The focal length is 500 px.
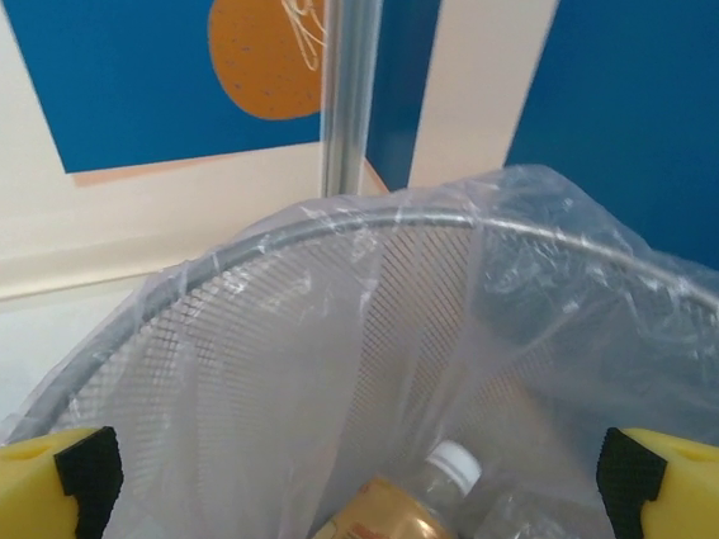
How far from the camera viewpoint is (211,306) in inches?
6.70

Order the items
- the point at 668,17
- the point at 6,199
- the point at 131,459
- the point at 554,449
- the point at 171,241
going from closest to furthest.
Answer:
1. the point at 131,459
2. the point at 668,17
3. the point at 554,449
4. the point at 6,199
5. the point at 171,241

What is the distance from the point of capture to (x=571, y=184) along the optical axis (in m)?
0.218

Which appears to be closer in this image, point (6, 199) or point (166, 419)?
point (166, 419)

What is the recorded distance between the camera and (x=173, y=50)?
1.393ft

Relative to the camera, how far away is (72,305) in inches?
19.99

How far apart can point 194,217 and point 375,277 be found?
387mm

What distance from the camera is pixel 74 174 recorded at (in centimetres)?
46.5

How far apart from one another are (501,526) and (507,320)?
0.117 meters

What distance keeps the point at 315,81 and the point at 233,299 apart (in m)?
0.372

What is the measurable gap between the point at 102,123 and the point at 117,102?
25 millimetres

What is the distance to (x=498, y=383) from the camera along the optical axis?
0.255 m

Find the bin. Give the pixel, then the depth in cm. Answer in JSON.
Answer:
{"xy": [269, 354], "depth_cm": 19.4}

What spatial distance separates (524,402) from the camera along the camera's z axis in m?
0.254

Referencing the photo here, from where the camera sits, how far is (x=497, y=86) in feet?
0.996

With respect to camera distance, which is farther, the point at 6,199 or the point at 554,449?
the point at 6,199

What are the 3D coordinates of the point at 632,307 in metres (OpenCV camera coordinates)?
(0.109, 0.015, 0.198)

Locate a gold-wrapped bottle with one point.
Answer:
(375,535)

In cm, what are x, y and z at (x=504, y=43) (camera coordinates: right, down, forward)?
(8.4, -13.1, 29.1)
